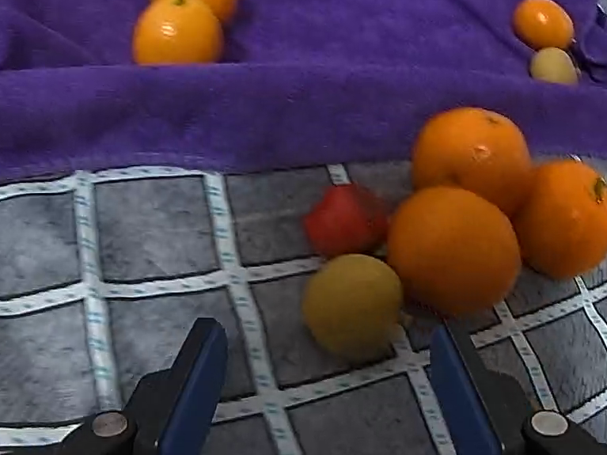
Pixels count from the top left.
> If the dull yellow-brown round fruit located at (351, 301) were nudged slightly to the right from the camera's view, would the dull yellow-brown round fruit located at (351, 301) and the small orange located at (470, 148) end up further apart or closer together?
closer together
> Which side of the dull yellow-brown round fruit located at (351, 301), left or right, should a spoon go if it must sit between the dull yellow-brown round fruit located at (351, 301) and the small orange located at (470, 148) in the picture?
right
